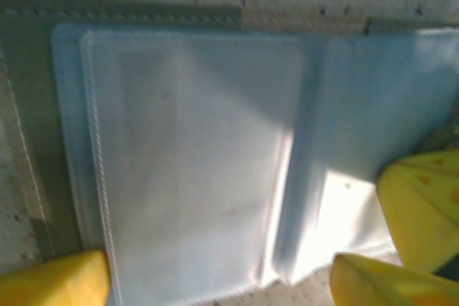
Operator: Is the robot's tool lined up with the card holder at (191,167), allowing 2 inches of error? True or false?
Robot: True.
